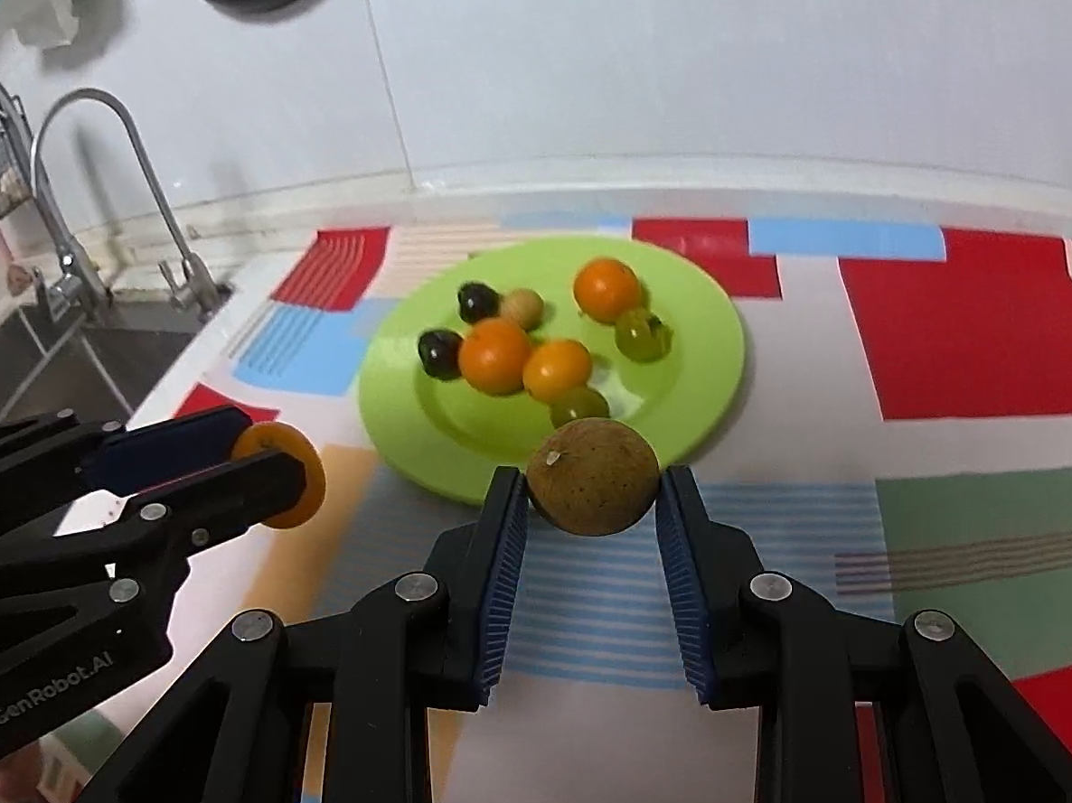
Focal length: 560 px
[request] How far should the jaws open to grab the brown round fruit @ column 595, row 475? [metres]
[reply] 0.026 m
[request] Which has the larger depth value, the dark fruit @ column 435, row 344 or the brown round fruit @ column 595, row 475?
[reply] the dark fruit
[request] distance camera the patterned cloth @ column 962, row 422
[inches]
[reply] 9.9 in
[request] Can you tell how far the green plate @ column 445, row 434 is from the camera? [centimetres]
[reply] 27.7 cm
